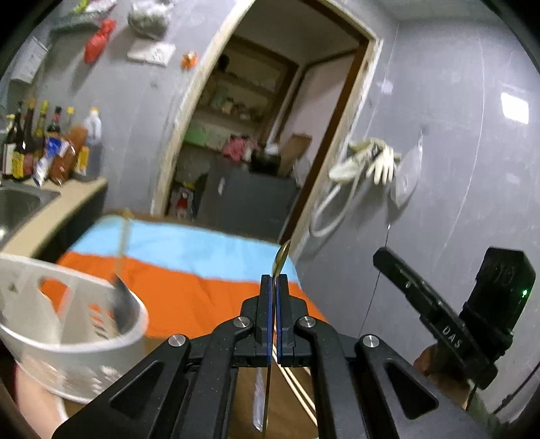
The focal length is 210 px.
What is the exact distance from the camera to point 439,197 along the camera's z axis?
0.577 meters

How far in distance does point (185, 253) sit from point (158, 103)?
567mm

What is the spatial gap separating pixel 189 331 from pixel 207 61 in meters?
0.831

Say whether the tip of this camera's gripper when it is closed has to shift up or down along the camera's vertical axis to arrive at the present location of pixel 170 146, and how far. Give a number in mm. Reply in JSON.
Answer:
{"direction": "up", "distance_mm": 337}

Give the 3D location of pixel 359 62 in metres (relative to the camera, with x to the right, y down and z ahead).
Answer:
(0.498, -0.935, 0.809)

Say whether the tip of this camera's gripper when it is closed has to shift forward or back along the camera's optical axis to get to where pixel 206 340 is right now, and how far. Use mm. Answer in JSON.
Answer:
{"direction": "back", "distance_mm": 59}

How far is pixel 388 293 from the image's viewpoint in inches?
27.88

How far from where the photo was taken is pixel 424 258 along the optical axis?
605 millimetres

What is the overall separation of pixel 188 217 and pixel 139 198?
1.041 meters

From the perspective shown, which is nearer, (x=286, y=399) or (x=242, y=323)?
(x=242, y=323)

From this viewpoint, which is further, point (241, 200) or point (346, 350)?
point (241, 200)

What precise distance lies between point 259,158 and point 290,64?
1.308 meters

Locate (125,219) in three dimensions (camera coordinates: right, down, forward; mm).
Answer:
(-330, -19, 387)

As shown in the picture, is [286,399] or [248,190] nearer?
[286,399]

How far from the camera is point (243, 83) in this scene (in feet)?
5.555

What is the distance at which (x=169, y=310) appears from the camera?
0.261m

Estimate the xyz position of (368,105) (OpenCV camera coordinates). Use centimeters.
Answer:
(51.2, -64.2, 86.0)

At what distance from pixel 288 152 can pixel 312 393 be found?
1.502m

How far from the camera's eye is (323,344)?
0.213 feet

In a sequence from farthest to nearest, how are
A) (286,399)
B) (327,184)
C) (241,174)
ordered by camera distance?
(241,174) → (327,184) → (286,399)

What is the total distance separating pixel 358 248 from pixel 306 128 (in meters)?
1.067

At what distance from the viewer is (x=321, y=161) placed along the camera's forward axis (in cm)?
101.0

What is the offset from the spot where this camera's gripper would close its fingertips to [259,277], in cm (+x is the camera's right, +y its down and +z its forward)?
(-2.5, 7.2, 30.9)

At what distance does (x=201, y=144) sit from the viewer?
1728 millimetres

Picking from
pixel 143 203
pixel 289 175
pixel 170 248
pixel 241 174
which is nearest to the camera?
pixel 170 248

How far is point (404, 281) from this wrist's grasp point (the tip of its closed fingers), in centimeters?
10.3

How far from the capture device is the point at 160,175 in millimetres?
690
